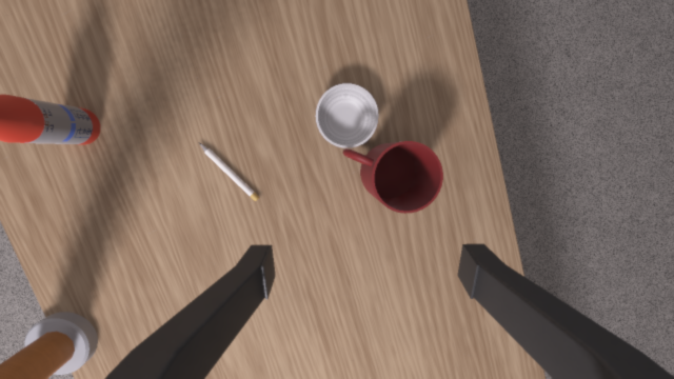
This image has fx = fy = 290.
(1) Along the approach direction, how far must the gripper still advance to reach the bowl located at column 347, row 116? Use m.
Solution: The bowl located at column 347, row 116: 0.321 m.
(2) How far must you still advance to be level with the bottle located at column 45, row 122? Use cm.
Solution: Approximately 21.4 cm.
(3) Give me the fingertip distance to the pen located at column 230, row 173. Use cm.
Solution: Roughly 33.6 cm.
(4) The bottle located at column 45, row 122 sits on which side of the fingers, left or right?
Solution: My answer: left.
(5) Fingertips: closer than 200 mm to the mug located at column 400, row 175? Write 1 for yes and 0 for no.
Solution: 0
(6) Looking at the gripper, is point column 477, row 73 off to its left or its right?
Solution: Point column 477, row 73? right.
